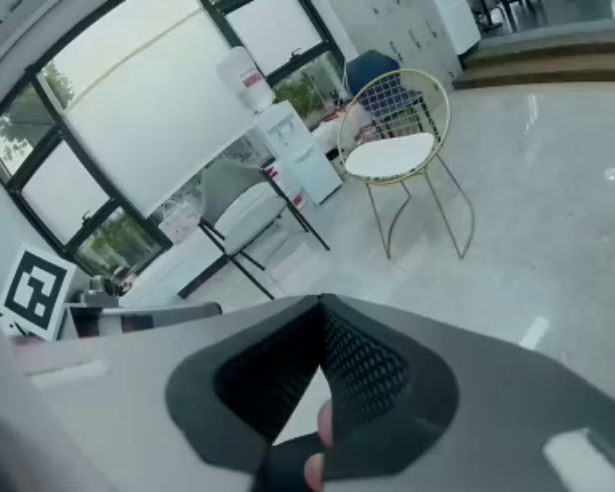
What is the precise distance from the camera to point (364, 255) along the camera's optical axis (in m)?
1.346

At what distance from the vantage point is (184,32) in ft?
4.864

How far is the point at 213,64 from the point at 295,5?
41.81 inches

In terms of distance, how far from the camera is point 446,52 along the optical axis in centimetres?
167.5

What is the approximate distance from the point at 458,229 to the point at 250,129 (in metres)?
1.992

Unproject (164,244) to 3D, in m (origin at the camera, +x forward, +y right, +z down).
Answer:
(2.290, -1.430, 0.038)

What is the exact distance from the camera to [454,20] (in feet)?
4.912

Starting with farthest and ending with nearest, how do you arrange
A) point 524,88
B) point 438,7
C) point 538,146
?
point 438,7
point 524,88
point 538,146

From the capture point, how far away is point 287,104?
5.018 ft

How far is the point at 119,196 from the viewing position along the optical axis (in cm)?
193.8

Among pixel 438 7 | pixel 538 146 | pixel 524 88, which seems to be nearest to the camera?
pixel 538 146

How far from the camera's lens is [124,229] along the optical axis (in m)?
2.123

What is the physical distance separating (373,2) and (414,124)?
114.8cm

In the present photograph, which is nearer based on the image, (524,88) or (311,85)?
(524,88)

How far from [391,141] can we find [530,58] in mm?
1963

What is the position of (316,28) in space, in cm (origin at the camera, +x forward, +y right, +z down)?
(181.4, 6.1, -219.3)

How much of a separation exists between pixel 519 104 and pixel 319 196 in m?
1.752

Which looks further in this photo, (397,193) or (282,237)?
(282,237)

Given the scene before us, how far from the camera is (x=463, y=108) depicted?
162.4cm

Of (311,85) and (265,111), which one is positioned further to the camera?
(311,85)

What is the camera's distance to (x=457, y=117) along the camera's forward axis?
1.594 meters

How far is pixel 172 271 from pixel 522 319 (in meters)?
2.502

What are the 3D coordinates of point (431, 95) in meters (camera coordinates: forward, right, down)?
(1.834, 1.210, -1.396)
